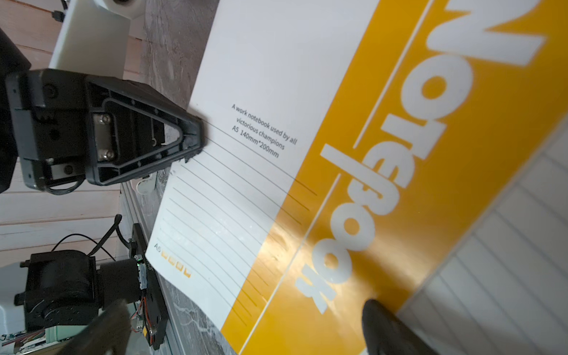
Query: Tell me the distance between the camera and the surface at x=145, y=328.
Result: about 0.316 m
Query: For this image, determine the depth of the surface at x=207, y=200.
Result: about 0.163 m
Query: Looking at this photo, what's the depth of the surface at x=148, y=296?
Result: about 0.320 m
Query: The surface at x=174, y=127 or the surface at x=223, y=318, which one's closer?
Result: the surface at x=174, y=127
